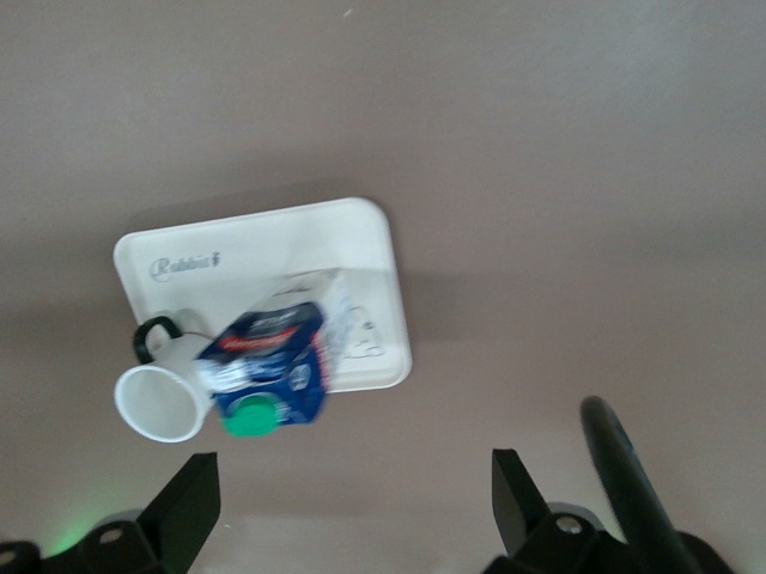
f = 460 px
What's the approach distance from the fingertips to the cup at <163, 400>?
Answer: 35.5 cm
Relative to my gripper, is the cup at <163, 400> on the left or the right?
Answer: Left
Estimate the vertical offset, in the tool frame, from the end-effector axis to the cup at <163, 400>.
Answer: 10.9 cm down
